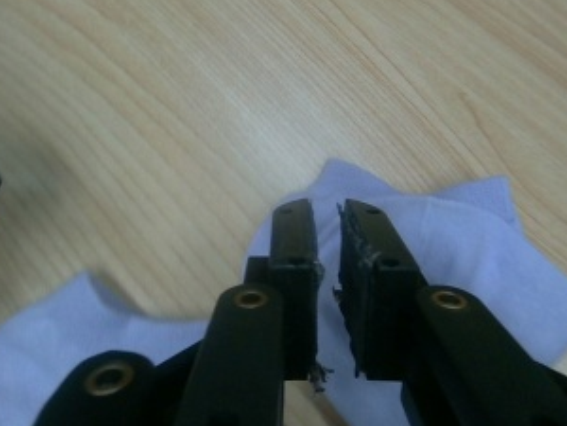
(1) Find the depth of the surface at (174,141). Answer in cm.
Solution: 16.7
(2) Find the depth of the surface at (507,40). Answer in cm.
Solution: 19.2
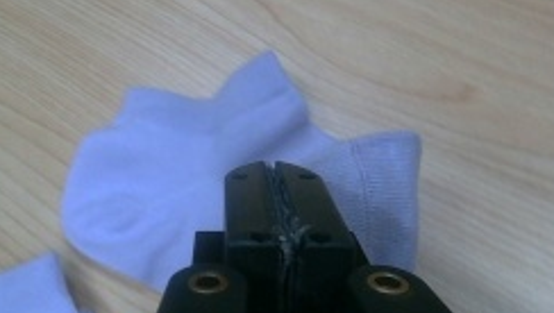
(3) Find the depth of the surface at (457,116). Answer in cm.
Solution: 18.9
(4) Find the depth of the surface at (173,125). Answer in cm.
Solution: 18.7
